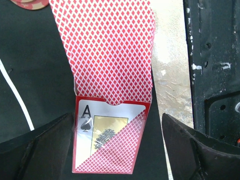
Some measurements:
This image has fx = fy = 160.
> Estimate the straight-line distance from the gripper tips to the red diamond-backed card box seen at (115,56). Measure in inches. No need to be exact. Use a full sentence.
The red diamond-backed card box seen at (115,56) sits 2 in from the gripper's fingertips.
